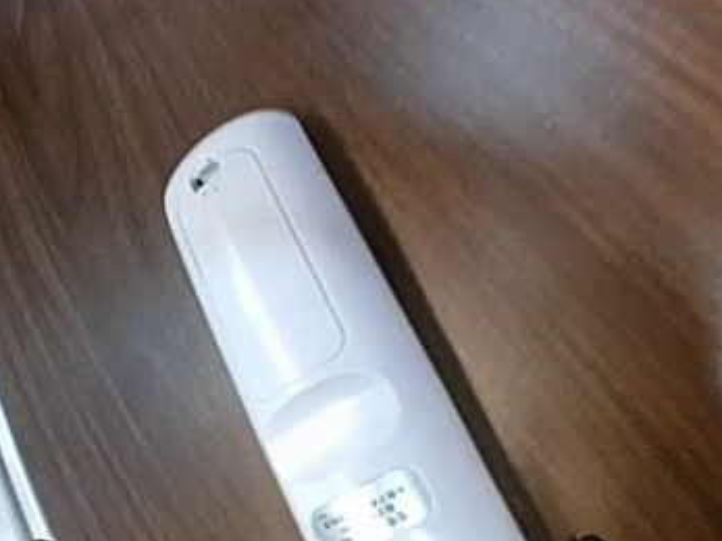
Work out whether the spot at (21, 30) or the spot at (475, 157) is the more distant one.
It's the spot at (21, 30).

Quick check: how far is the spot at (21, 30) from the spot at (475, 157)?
9.2 inches

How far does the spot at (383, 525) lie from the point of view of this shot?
Around 5.5 inches.

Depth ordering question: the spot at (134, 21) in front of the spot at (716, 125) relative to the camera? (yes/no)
no

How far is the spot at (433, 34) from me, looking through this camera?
Maybe 6.9 inches.

